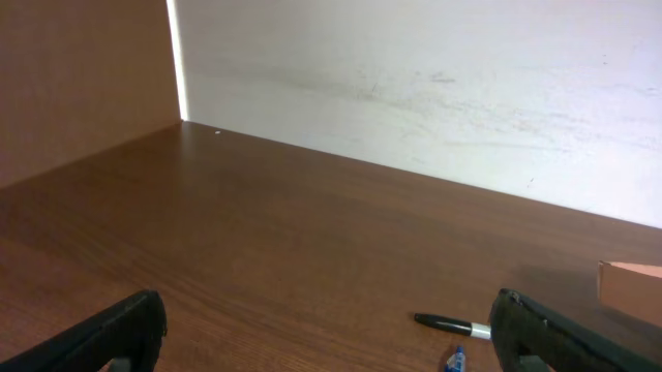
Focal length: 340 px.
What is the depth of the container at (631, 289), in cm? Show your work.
Physical size ≈ 4.4 cm
Edges: (628, 314), (632, 263)
Size in pixels = √((632 - 628)² + (314 - 263)²) = 51 px
Depth = focal length · physical size / size in pixels = 340 · 4.4 / 51 = 29.3 cm
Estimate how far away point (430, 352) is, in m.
0.29
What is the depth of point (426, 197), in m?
0.54
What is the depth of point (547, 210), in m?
0.55
